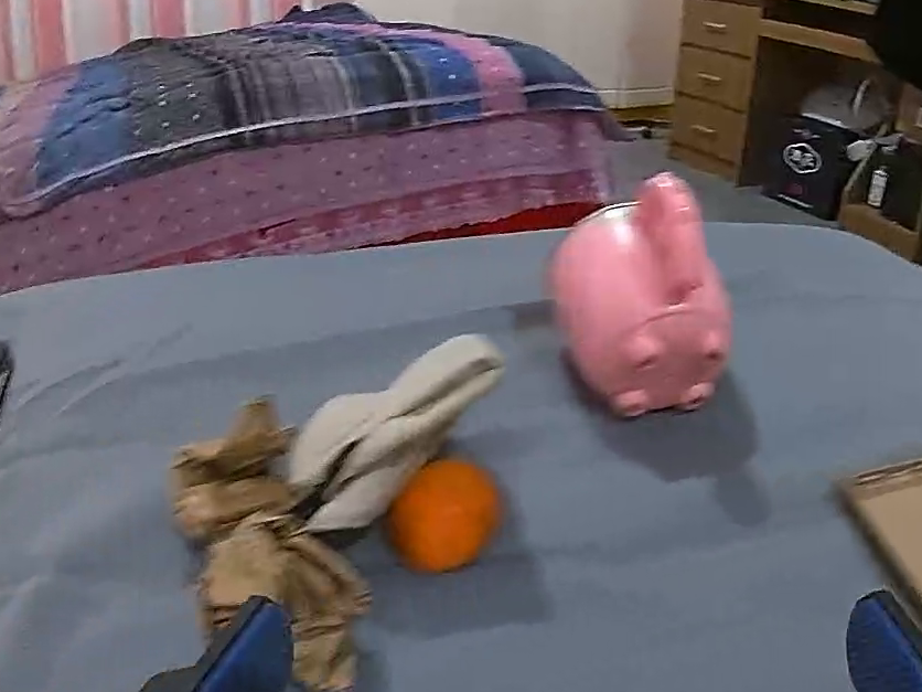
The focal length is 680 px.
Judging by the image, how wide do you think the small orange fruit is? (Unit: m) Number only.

0.033

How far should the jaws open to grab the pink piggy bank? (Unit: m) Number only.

0.070

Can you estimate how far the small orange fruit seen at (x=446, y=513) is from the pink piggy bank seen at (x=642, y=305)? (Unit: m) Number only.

0.113

